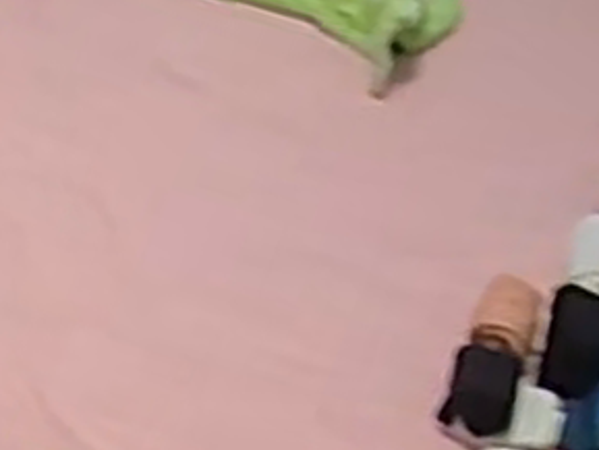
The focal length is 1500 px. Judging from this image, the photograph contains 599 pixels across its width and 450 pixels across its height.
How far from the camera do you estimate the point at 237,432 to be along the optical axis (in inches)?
47.46

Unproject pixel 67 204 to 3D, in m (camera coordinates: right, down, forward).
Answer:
(-0.222, -0.020, 1.427)

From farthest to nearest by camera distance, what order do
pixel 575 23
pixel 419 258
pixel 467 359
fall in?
pixel 575 23 > pixel 419 258 > pixel 467 359

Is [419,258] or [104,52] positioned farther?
[104,52]

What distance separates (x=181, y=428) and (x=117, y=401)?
64 millimetres

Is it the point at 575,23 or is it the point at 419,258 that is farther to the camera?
the point at 575,23

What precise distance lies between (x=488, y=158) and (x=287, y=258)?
0.245 m

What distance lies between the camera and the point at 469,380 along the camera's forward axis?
3.937 ft

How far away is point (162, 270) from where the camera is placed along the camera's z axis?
133.9 cm

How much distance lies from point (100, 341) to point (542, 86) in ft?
1.825

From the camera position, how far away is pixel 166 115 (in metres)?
1.530

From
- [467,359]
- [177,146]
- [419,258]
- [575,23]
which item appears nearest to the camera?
[467,359]

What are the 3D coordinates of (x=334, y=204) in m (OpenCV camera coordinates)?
(0.031, -0.019, 1.389)

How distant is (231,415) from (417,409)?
0.483 feet

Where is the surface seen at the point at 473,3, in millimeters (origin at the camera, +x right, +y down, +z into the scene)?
(184, -236, 1629)

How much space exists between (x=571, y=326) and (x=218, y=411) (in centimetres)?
29.4

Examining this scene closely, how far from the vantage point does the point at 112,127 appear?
152.4 cm

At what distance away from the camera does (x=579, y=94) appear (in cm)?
154.9

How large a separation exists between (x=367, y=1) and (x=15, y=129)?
39.2cm

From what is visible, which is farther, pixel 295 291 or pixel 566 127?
pixel 566 127

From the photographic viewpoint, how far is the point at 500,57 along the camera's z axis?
5.218 ft

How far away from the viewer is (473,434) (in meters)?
1.197

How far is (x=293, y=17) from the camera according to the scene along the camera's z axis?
1.656 metres
